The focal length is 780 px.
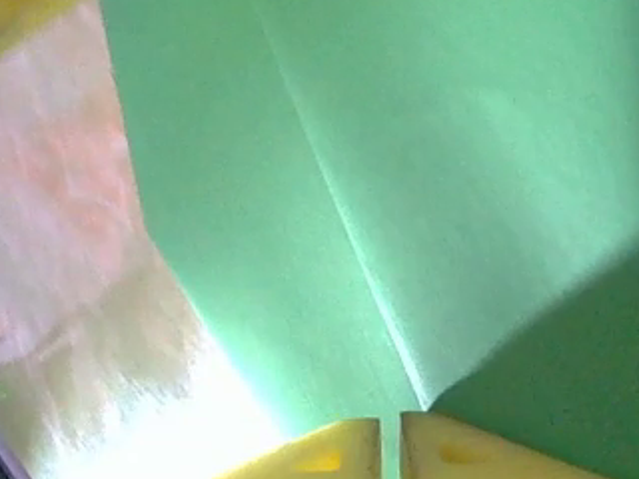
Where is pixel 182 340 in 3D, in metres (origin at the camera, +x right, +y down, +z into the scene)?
(-0.024, 0.018, 0.146)

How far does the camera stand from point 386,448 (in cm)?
9.5

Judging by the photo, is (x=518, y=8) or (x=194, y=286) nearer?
(x=518, y=8)

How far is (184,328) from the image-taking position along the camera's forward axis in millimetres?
143

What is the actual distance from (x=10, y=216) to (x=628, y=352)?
17.6cm

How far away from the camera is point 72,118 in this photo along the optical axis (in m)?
0.151

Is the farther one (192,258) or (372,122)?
(192,258)

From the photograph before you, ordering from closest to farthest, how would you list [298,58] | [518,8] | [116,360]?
[518,8]
[298,58]
[116,360]

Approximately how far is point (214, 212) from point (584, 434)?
6.4 centimetres

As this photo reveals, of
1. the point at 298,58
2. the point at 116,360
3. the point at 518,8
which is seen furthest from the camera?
the point at 116,360

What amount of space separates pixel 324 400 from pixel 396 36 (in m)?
0.057

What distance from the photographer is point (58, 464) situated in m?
0.256

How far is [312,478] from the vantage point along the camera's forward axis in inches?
3.09

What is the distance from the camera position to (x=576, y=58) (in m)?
0.061

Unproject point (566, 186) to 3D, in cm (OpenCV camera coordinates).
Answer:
(2.2, -0.5, 6.7)

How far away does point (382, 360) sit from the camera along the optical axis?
98mm

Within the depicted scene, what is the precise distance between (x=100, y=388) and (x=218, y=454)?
0.183 feet

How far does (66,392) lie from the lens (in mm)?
222

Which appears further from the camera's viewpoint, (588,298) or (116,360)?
(116,360)

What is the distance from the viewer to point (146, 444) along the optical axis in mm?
182

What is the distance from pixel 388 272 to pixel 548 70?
3.5cm

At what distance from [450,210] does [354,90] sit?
0.056 feet

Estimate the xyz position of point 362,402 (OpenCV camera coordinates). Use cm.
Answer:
(0.6, 2.1, 10.6)
